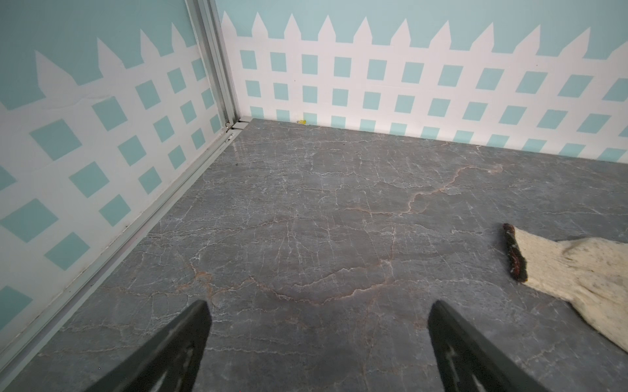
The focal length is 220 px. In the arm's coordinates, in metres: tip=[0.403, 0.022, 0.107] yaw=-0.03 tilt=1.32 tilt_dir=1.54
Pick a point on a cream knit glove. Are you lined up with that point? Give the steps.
Cream knit glove: pixel (571, 268)
Where the gripper would land if lowered vertically: (314, 375)
Error right in the image ≈ 0.244 m
Error up in the image ≈ 0.071 m
Image right, in the arm's axes = (cos(yaw), sin(yaw)) = (cos(-0.03), sin(-0.03)) = (1.000, -0.030)
Image up, in the arm's axes = (-sin(yaw), cos(yaw)) = (0.030, 1.000)
Move = error right × image right + error up × image up = 0.244 × (1.000, -0.030) + 0.071 × (0.030, 1.000) = (0.246, 0.064) m
Goal = tip + move = (0.403, 0.022) + (0.246, 0.064) = (0.649, 0.086) m
Distance to move = √(0.246² + 0.064²) = 0.254 m
Lined up (within 0.02 m)? 0.254 ≥ 0.02, so no
